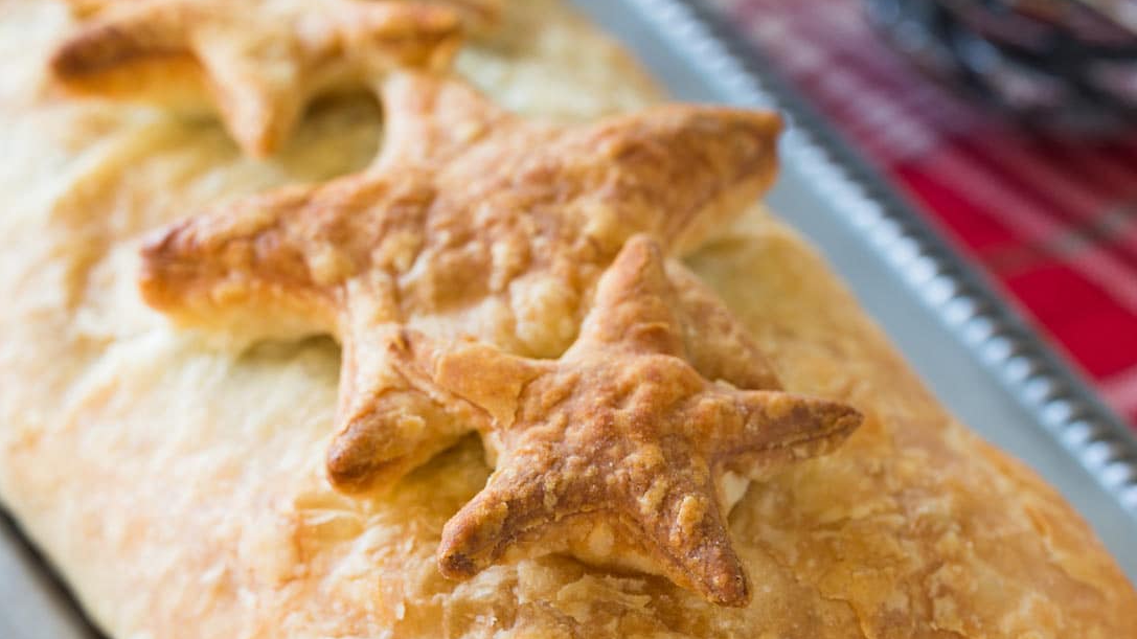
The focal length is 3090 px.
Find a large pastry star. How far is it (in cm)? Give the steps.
Position in the image: (453, 247)
Opposite edges: (181, 320), (774, 134)
Size in the image = √((774 − 181)² + (320 − 134)²) = 621 px
Real size ≈ 6.7 cm
Depth = focal length × real size / size in the image = 3090 × 6.7 / 621 = 33.3 cm
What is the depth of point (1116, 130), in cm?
43.5
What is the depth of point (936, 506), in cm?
32.5
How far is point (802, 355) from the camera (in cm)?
33.8
